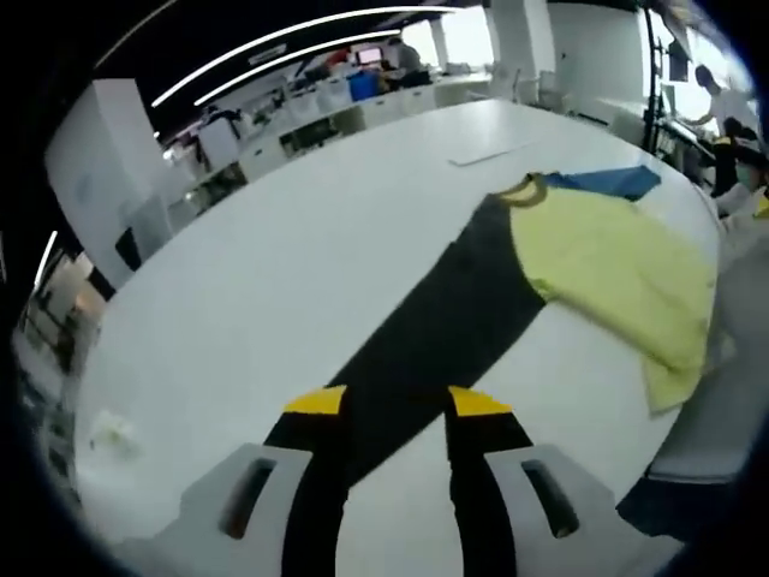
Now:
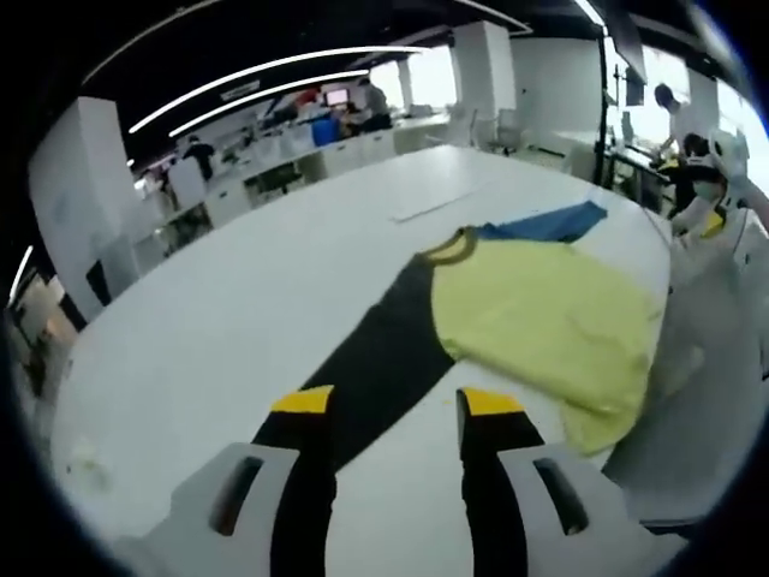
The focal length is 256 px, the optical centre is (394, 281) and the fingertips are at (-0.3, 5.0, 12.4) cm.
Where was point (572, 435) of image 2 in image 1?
[650, 389]
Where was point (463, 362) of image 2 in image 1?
[553, 304]
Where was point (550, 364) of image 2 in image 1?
[631, 314]
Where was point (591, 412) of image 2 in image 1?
[667, 367]
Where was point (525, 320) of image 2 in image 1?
[605, 267]
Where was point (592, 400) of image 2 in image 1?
[667, 356]
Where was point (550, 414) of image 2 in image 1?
[631, 364]
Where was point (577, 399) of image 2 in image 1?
[654, 353]
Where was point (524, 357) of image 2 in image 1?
[610, 305]
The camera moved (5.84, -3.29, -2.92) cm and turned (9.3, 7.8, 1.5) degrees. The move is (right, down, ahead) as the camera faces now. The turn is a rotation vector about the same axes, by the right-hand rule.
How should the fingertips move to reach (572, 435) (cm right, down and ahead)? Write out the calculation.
Same point in image 1: (650, 389)
Lens distortion: too large to triangulate
Estimated depth ≈ 18.0 cm
Right of the camera ≈ 18.5 cm
Down from the camera ≈ 15.9 cm
From the fingertips = (right, down, depth) − fingertips = (18.5, 15.9, 18.0) − (-0.3, 5.0, 12.4) = (18.8, 10.9, 5.6) cm
Between the fingers? no
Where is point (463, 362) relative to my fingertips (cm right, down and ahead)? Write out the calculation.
Same point in image 1: (553, 304)
Lens distortion: too large to triangulate
Estimated depth ≈ 28.5 cm
Right of the camera ≈ 8.2 cm
Down from the camera ≈ 9.5 cm
From the fingertips = (right, down, depth) − fingertips = (8.2, 9.5, 28.5) − (-0.3, 5.0, 12.4) = (8.5, 4.5, 16.1) cm
Between the fingers? no
